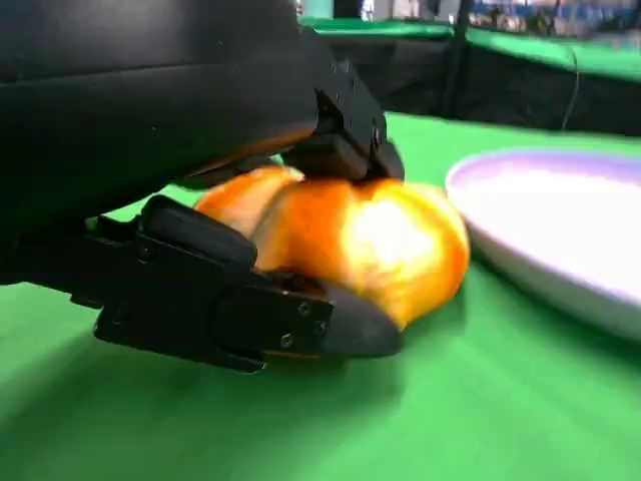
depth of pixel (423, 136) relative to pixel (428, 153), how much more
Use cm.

6.0 centimeters

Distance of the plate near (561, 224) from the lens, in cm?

22.8 centimeters

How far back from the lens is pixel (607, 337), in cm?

14.5 centimeters

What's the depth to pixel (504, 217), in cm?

23.1 centimeters

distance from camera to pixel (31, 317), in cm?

14.8 centimeters

